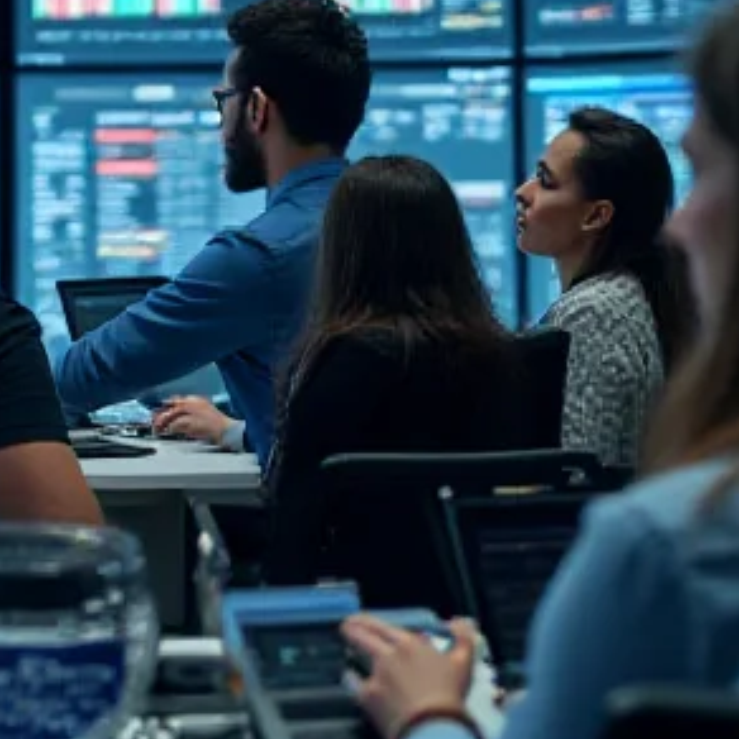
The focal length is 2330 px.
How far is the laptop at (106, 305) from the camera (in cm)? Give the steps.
Opposite edges: (56, 282), (227, 404)
Physical size ≈ 39.7 cm
Apparent size = √((227 − 56)² + (404 − 282)²) = 210 px
Depth = focal length × physical size ÷ apparent size = 2330 × 39.7 ÷ 210 = 440.5 cm
